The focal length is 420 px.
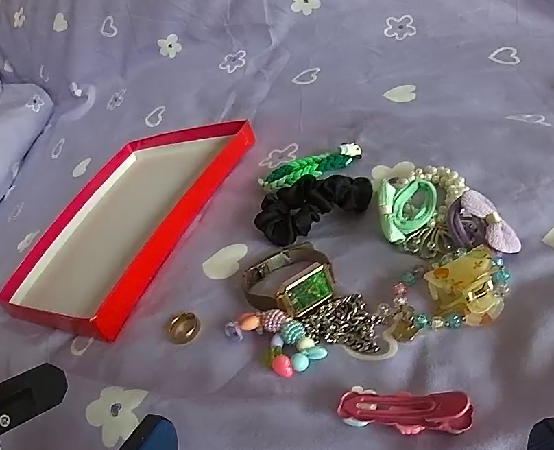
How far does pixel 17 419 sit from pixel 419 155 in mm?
327

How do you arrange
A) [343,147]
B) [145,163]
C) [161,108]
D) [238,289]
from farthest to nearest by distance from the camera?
1. [161,108]
2. [145,163]
3. [343,147]
4. [238,289]

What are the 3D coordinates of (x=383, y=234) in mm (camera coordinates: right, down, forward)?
(72, 6, 281)

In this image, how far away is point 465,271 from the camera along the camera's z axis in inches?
8.11

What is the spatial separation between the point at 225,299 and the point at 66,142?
0.598 meters

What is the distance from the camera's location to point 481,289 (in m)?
0.199

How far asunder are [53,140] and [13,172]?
110mm

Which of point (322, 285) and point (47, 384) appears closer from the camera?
point (47, 384)

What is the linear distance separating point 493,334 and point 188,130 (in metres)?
0.441

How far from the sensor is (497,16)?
0.454 meters

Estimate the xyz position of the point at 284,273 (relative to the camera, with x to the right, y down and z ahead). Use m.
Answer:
(0.005, 0.033, 0.289)

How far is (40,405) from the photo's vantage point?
146mm

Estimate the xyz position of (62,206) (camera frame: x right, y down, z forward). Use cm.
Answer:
(-31.3, -3.8, 56.0)

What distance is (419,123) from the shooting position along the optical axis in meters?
0.366

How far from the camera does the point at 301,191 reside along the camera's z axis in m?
0.326

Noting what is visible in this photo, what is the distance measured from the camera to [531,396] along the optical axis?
148 mm

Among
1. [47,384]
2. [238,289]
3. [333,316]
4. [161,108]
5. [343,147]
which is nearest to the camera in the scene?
[47,384]

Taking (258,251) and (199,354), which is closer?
(199,354)

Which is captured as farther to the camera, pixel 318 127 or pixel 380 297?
pixel 318 127

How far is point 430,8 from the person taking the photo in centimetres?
49.1

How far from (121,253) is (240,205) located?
13.5cm

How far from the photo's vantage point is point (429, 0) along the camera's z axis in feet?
1.607

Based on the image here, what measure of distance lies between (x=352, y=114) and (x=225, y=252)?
0.668ft
